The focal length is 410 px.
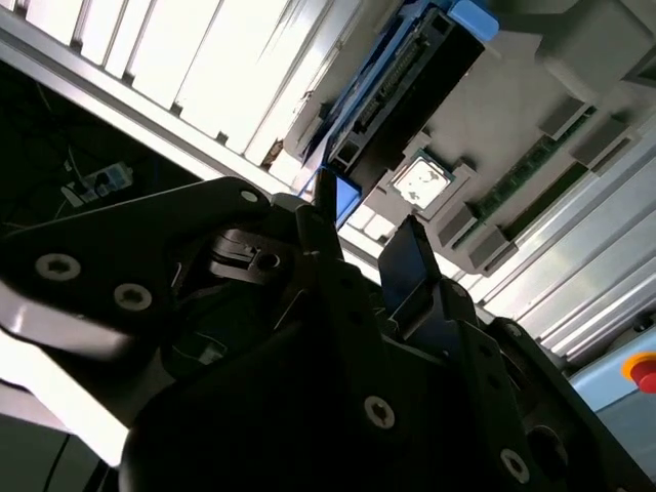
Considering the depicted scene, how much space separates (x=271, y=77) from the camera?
0.296 meters

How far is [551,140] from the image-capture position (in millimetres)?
283

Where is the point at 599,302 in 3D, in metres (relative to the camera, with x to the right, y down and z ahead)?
(0.258, 0.056, 0.380)

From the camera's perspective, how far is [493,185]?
1.047ft

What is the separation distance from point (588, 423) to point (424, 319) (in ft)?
0.148

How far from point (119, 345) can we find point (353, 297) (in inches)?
1.80

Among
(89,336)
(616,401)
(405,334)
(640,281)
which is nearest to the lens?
(89,336)

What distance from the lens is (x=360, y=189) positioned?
0.551 feet

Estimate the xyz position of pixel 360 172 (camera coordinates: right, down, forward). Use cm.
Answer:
(1.4, -2.9, 16.6)

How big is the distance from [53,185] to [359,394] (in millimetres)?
1485

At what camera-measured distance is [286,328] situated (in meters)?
0.085

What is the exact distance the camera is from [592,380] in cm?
38.5

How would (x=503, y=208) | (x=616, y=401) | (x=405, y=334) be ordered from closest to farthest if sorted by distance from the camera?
(x=405, y=334), (x=503, y=208), (x=616, y=401)

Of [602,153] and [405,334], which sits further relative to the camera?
[602,153]

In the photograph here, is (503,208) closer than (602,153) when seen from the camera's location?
No

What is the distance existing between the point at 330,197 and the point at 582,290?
1.121 feet

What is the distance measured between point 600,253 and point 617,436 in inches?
8.49

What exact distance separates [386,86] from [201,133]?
0.210m

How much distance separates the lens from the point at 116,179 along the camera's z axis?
1.232m

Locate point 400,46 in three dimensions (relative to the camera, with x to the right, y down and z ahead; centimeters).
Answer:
(2.8, -7.5, 15.4)

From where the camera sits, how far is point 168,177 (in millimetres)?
1234

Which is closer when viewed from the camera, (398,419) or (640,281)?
(398,419)

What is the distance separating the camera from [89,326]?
0.204 ft
